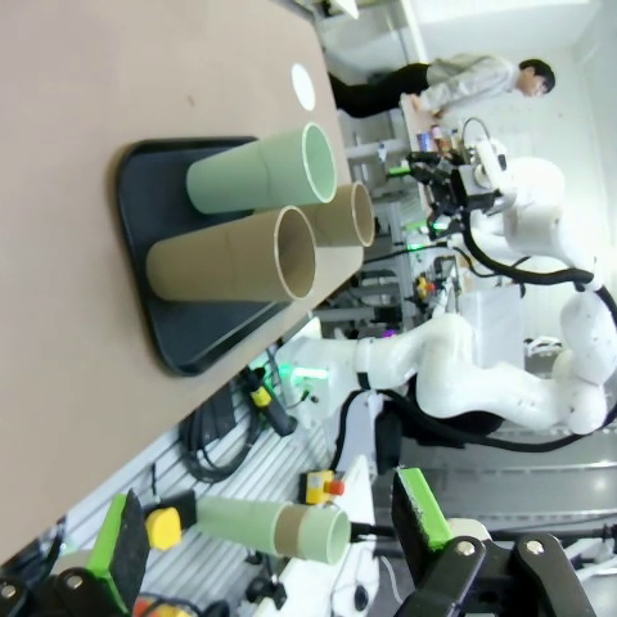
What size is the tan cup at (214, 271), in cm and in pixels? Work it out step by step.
Real size ≈ 16.6 cm
Edge pixels: (153, 287), (314, 247)
Size in the image = √((314 - 153)² + (287 - 247)²) = 166 px
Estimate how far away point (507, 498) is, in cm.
322.5
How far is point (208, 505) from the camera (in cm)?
73.3
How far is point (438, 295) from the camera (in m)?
2.407
